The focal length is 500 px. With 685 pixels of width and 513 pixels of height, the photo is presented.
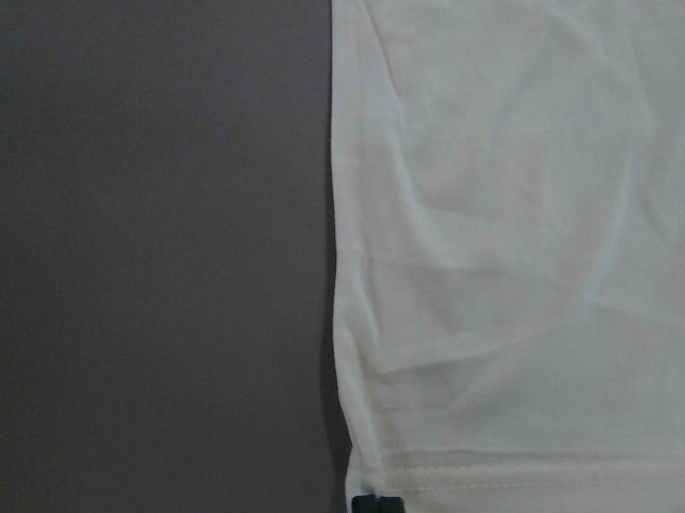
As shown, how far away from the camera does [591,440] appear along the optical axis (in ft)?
0.59

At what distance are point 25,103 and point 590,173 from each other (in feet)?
0.66

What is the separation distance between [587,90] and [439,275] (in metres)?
0.09

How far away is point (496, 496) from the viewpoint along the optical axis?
174mm

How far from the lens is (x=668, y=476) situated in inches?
7.09

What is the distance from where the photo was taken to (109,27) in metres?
0.17

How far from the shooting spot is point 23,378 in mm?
162

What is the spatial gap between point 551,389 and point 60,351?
0.17 m

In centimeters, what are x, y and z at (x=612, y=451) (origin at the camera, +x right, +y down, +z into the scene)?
(9.8, 7.0, 17.9)

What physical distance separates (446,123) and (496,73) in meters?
0.03

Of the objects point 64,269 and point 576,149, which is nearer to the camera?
point 64,269

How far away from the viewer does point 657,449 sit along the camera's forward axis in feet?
0.59

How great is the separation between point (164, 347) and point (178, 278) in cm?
2.4

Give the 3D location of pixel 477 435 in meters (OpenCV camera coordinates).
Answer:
(0.047, 0.062, 0.175)

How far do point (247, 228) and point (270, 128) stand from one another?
0.117ft

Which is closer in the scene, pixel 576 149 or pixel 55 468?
pixel 55 468

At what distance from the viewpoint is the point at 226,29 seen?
6.82 inches

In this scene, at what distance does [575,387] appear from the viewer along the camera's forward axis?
180 mm

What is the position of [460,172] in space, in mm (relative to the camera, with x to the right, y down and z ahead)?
(43, -32, 182)

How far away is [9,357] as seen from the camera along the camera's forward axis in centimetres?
16.2
